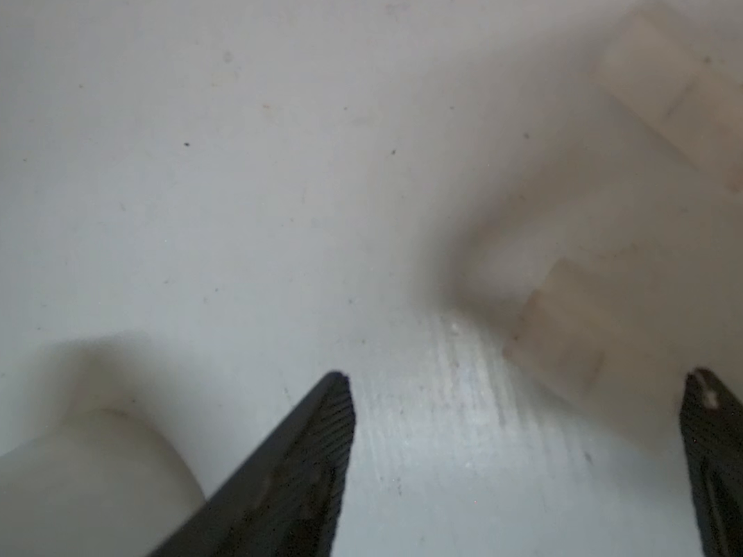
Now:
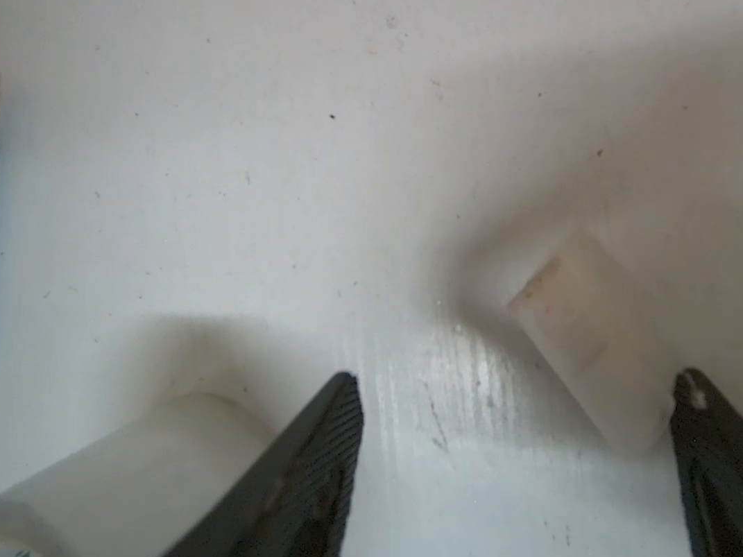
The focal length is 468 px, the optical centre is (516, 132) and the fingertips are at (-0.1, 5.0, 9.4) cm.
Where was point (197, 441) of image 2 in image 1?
[92, 451]
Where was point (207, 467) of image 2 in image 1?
[101, 473]
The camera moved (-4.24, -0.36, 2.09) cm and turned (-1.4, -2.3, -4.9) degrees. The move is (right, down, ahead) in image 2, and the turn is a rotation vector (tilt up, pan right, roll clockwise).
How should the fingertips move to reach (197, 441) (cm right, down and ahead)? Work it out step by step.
Match in image 1: (92, 451)
Lens distortion: small
Corrected for the turn = (92, 451) rotated by (1.4, 2.3, 4.9) degrees = (107, 389)
Parallax in x = 107 - 197 = -90 px
Pixels from centre = 107 - 516 = -409 px
Depth = (focal length * move right - pixels from centre * move ahead) / parallax = (468 * (-4.24) - (-409) * 2.09) / (-90) = (-1984.32 - (-854.81)) / (-90) = -1129.51 / (-90) = 12.6 cm
Right of the camera ~ -8.6 cm
Down from the camera ~ 7.8 cm
From the fingertips = (right, down, depth) - fingertips = (-8.6, 7.8, 12.6) - (-0.1, 5.0, 9.4) = (-8.5, 2.8, 3.2) cm
Would closing now pinch that exact spot? no
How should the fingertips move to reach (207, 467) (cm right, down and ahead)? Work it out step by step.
Match in image 1: (101, 473)
Lens distortion: small
Corrected for the turn = (101, 473) rotated by (1.4, 2.3, 4.9) degrees = (114, 411)
Parallax in x = 114 - 207 = -93 px
Pixels from centre = 114 - 516 = -402 px
Depth = (focal length * move right - pixels from centre * move ahead) / parallax = (468 * (-4.24) - (-402) * 2.09) / (-93) = (-1984.32 - (-840.18)) / (-93) = -1144.14 / (-93) = 12.3 cm
Right of the camera ~ -8.2 cm
Down from the camera ~ 8.3 cm
From the fingertips = (right, down, depth) - fingertips = (-8.2, 8.3, 12.3) - (-0.1, 5.0, 9.4) = (-8.1, 3.3, 2.9) cm
Would closing now pinch that exact spot? no
